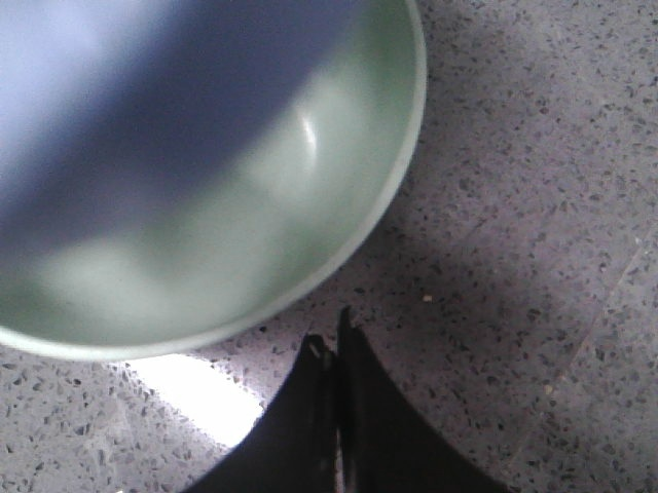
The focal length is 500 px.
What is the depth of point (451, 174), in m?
0.16
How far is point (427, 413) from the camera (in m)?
0.14
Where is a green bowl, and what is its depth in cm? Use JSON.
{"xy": [183, 282], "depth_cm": 15.2}
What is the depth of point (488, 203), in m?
0.16
